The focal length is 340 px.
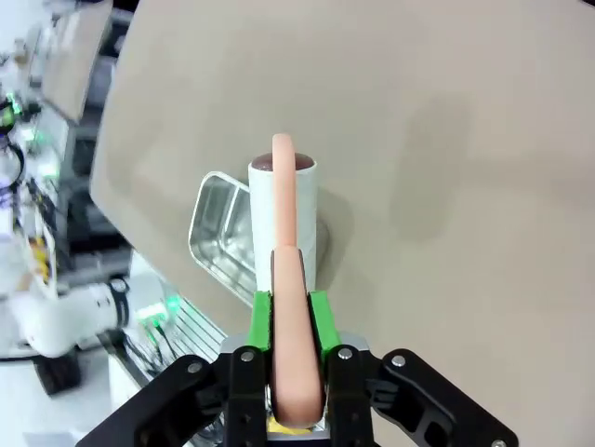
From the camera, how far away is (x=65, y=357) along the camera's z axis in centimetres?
240.3

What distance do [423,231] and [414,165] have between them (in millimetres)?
69

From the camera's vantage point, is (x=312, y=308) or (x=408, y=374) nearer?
(x=408, y=374)

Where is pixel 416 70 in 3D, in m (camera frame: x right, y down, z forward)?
(0.126, -0.170, 0.319)

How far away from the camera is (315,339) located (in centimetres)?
12.2

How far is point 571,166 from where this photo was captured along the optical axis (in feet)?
0.80

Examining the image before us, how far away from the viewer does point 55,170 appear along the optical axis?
1376mm

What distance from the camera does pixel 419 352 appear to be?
34.0 centimetres

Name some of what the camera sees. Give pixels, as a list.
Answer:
- roll (264, 223)

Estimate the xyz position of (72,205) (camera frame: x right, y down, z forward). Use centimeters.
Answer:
(-127.3, -13.1, 158.2)

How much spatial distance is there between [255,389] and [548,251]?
0.31 metres

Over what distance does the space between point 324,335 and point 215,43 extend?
516 millimetres

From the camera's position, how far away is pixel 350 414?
81 millimetres

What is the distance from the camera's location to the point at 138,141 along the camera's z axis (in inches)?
24.05

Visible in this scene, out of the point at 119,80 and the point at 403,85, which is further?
the point at 119,80

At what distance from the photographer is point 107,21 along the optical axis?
3.632 ft

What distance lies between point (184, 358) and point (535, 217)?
1.037 ft

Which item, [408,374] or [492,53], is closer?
[408,374]
